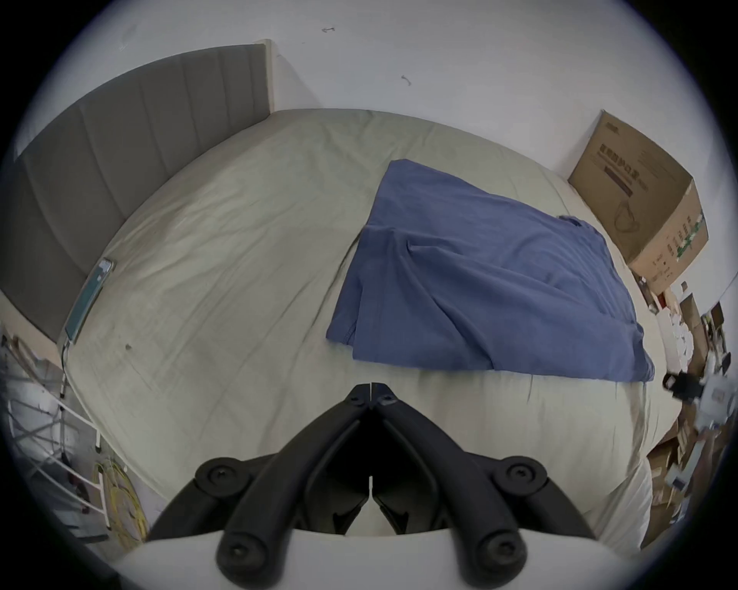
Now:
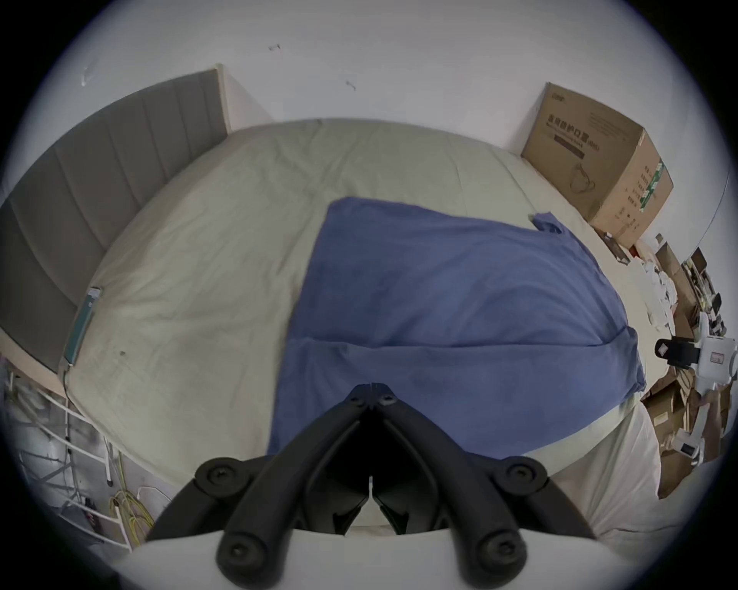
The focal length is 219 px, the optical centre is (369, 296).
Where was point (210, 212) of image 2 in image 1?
[248, 193]
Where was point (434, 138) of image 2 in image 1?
[489, 149]
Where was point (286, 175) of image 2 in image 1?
[338, 164]
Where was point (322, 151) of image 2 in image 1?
[377, 145]
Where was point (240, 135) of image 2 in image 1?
[285, 115]
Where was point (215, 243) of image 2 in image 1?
[253, 231]
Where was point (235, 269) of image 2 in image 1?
[276, 267]
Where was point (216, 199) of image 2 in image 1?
[256, 179]
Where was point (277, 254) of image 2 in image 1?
[329, 257]
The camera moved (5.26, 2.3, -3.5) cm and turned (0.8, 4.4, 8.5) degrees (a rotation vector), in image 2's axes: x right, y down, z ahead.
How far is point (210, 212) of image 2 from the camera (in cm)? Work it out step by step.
In image 1: (248, 193)
Lens distortion: too large to triangulate
Depth ≈ 31.8 cm
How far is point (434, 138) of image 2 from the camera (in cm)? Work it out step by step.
In image 1: (489, 149)
Lens distortion: too large to triangulate
Depth ≈ 66.5 cm
